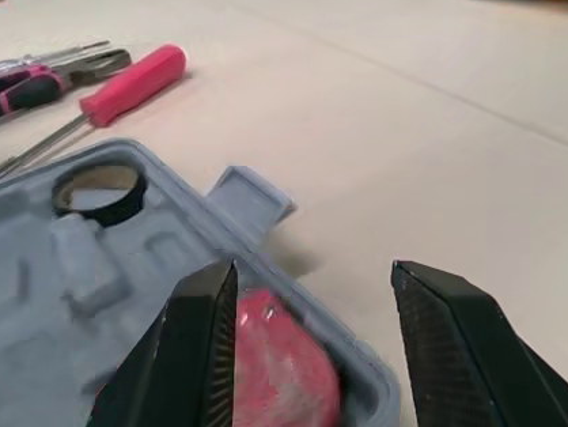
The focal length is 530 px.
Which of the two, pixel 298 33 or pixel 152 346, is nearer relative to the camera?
pixel 152 346

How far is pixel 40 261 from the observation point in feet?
0.677

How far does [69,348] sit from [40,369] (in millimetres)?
11

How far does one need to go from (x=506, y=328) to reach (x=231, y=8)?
0.457 m

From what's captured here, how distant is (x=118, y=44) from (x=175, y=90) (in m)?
0.122

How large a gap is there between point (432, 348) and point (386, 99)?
0.787 feet

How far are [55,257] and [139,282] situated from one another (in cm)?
4.4

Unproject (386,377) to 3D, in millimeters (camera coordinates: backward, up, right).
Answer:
(-135, -42, 26)

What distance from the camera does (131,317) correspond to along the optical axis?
0.563ft

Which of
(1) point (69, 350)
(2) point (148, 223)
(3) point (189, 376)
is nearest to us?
(3) point (189, 376)

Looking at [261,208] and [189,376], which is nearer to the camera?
[189,376]

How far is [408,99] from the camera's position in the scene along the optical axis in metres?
0.298

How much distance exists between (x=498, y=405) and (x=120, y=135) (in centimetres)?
27.9

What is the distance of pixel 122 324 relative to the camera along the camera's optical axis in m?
0.170

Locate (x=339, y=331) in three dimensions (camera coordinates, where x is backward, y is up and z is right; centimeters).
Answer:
(-14.9, -3.3, 1.5)

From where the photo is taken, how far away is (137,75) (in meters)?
0.335

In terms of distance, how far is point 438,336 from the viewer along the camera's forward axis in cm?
7.6

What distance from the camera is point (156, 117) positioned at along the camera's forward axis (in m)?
0.315

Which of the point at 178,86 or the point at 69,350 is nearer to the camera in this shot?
the point at 69,350

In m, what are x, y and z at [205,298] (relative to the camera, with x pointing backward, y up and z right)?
(-0.078, -0.012, -0.012)

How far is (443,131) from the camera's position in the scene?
0.266 metres

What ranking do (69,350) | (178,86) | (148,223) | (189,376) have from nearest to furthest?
(189,376) < (69,350) < (148,223) < (178,86)

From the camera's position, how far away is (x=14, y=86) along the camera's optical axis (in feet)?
1.144
